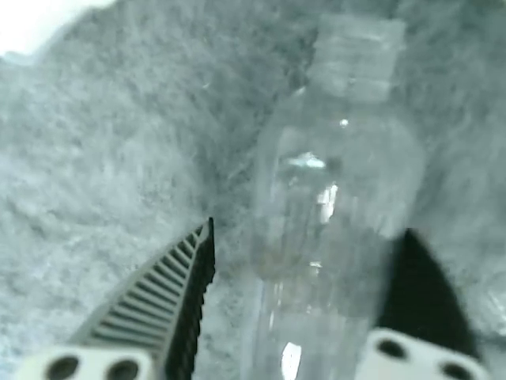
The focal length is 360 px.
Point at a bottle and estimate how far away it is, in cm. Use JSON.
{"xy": [340, 169], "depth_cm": 11.9}
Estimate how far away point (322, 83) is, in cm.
10.8
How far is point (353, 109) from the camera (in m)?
0.113
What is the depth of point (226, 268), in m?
0.140
